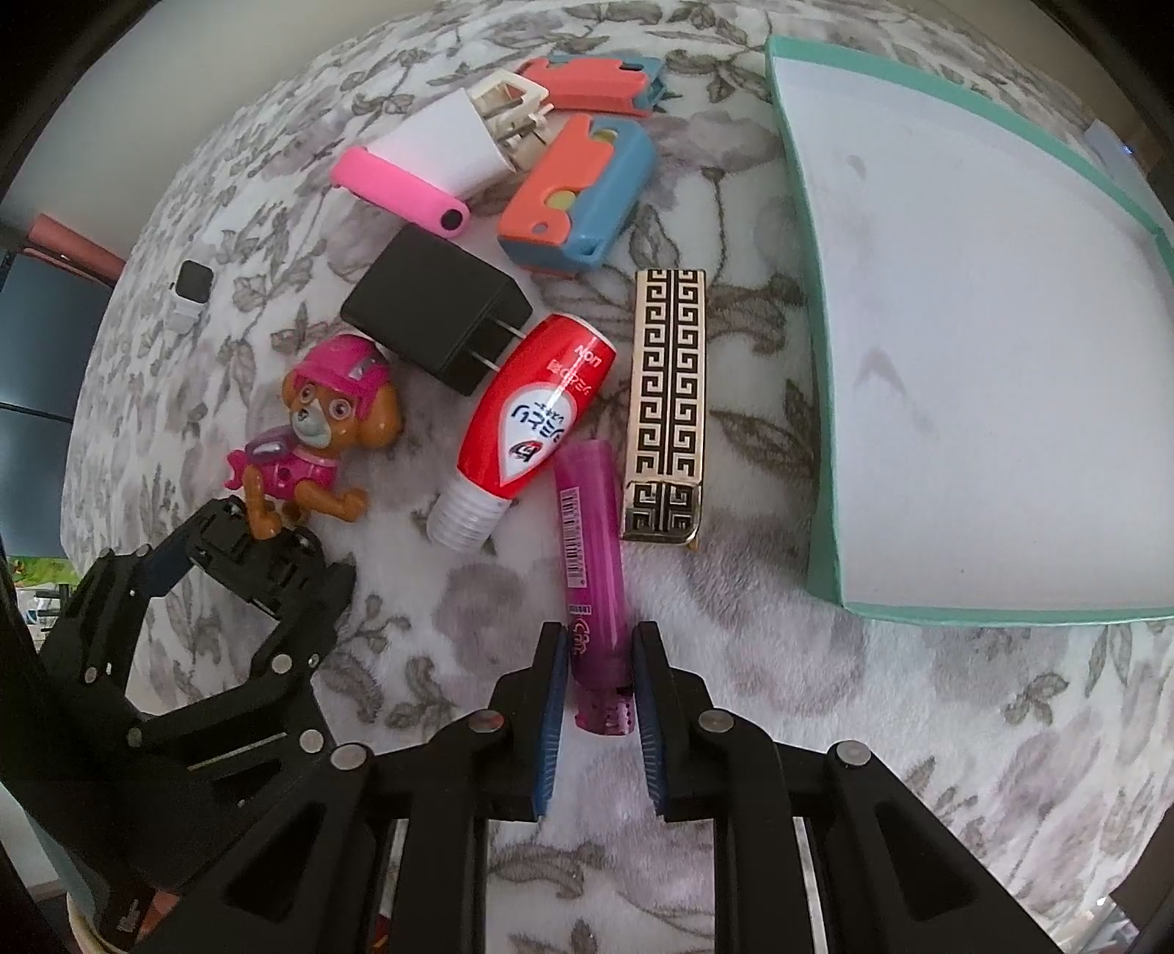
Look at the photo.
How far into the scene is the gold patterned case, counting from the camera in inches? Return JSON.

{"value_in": 4}

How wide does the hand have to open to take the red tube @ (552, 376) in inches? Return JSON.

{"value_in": 1}

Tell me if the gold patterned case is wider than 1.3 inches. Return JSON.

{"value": false}

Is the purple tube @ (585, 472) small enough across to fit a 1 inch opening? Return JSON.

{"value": true}

